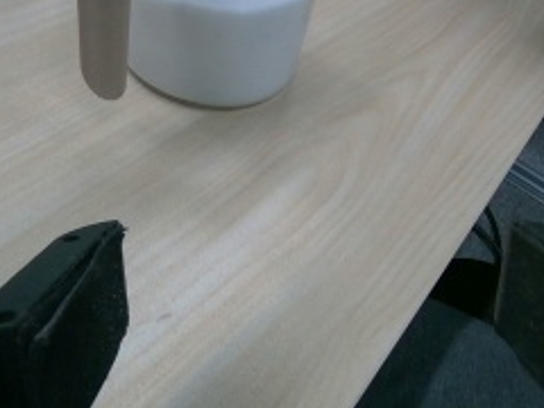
**Question:** In this picture, how far from the camera is the pale flat handle at (103,12)? Reply in plain English.
**Answer:** Measured from the camera, the pale flat handle at (103,12) is 0.144m away.

**Question:** Estimate the camera's range to pixel (66,320). Reply in plain English.
**Answer:** Measured from the camera, pixel (66,320) is 0.073m away.

**Question:** Determine the distance from the pale flat handle at (103,12) to pixel (166,37). Reply in plain English.
**Answer:** Measured point to point, the pale flat handle at (103,12) and pixel (166,37) are 0.041m apart.

**Question:** Range to pixel (166,37)? Reply in plain English.
**Answer:** The image puts pixel (166,37) at a depth of 0.183m.

**Question:** What's the z-distance of pixel (511,41) from the camera? Reply in plain English.
**Answer:** In camera coordinates, pixel (511,41) has a depth of 0.304m.

**Question:** From where the camera sits, does pixel (137,143) lie nearer than pixel (103,245)?
**Answer:** nope

